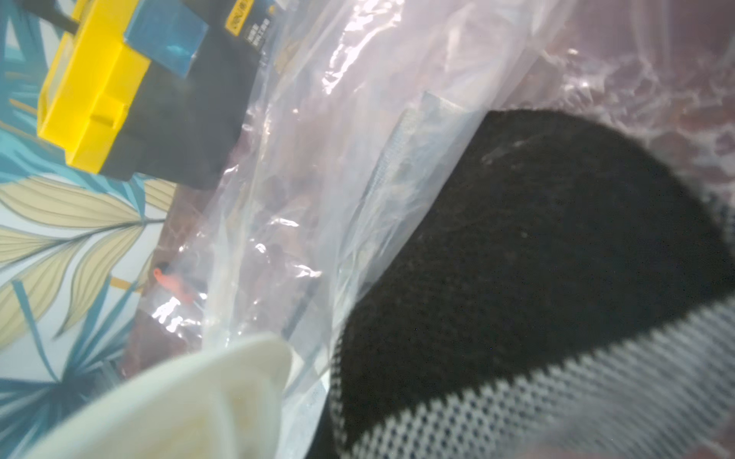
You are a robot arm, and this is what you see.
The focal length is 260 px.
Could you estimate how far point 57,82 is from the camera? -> about 11.2 inches
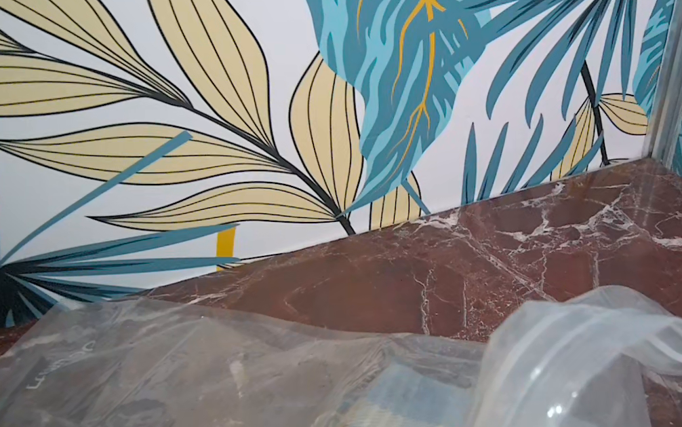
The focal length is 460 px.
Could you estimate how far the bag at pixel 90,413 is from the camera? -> about 17.1 inches
